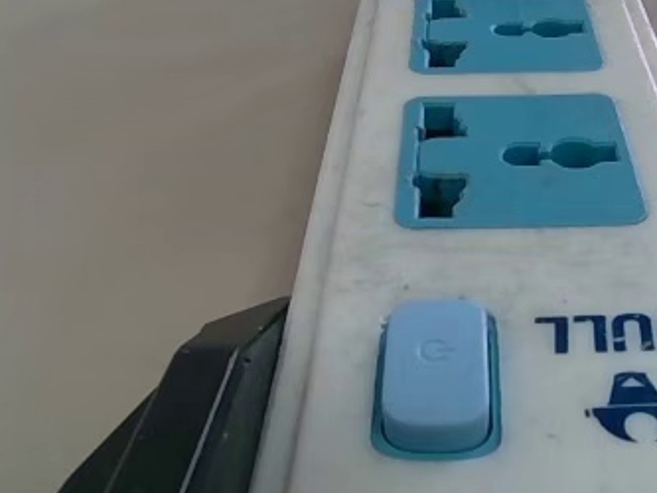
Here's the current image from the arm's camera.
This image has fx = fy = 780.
Say which is more distant from the camera: the spot at 346,213 or the spot at 470,79.
a. the spot at 470,79
b. the spot at 346,213
a
Say which is more distant from the camera: the spot at 612,115 or the spot at 121,452.
a. the spot at 612,115
b. the spot at 121,452
a
What is the distance between the camera and the spot at 565,249?
a. 9.1 cm
b. 13.2 cm
a
What is the Euclidean distance between the spot at 263,334 and the spot at 565,249?
a. 6.5 cm
b. 3.7 cm
b
So how far away from us is the spot at 263,334 in this picture?
a. 8.8 cm
b. 12.7 cm
a
how far away is the spot at 583,273 from the camera in this shot
a. 15.6 cm
b. 8.8 cm
b
